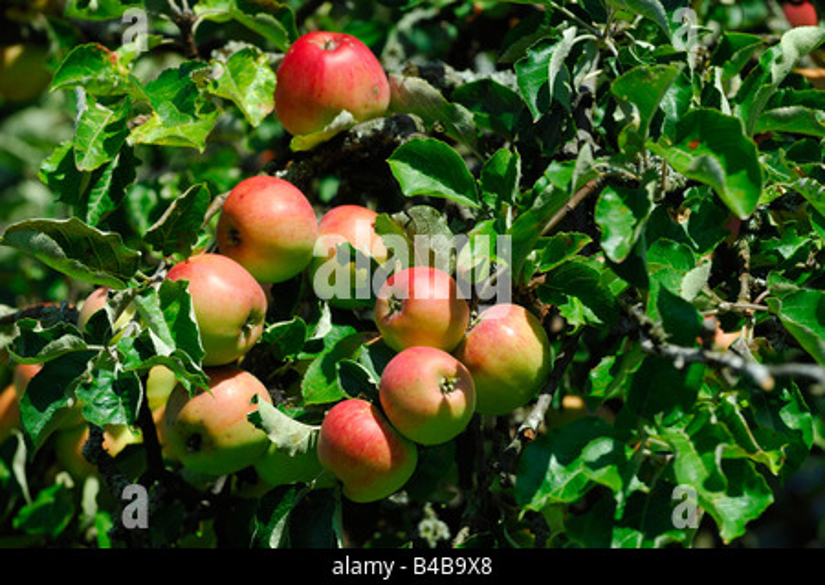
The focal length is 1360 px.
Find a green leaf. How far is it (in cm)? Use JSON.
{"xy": [719, 481], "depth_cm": 71.4}
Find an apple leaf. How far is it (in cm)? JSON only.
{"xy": [715, 158], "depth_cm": 74.6}
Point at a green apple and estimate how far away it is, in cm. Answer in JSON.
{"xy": [217, 422], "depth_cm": 84.9}
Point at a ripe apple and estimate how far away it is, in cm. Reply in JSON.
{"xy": [329, 83], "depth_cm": 92.7}
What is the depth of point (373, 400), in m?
0.833
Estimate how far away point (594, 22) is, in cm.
90.6
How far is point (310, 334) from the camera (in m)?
0.880
